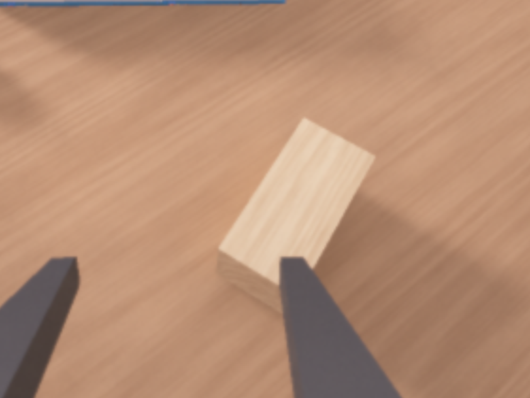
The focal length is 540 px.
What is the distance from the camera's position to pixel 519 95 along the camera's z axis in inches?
9.92

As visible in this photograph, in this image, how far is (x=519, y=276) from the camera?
217 mm

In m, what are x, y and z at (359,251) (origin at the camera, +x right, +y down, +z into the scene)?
(0.036, 0.020, 0.213)

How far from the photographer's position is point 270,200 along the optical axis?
18.5 cm

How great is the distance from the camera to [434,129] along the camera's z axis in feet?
0.786

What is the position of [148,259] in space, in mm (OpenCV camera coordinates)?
(-44, 23, 202)

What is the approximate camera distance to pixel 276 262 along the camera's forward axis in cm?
17.7

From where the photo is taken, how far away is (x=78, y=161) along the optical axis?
21.4 cm

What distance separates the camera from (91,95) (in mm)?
227

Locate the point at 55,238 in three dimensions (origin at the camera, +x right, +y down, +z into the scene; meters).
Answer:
(-0.079, 0.015, 0.201)

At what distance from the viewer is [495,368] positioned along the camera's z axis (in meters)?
0.202

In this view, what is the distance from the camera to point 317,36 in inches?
9.95
